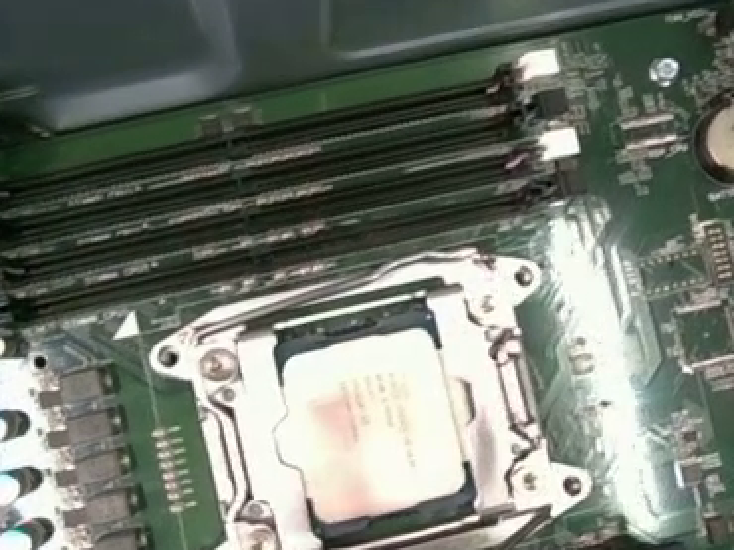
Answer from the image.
In this image, the depth of the socket located at (366, 431) is roughly nineteen centimetres.
In this image, the depth of the motherboard located at (723, 332) is roughly twenty-one centimetres.
The real-world distance between the socket located at (366, 431) and point (379, 362) is approximately two centimetres.
The camera sees point (703, 134) at a depth of twenty-one centimetres.
The actual distance between point (703, 134) and the motherboard located at (723, 332) is close to five centimetres.
Seen from the camera, point (379, 362) lies at a depth of twenty centimetres.
Measured point to point, point (429, 163) and point (243, 225) are five centimetres apart.
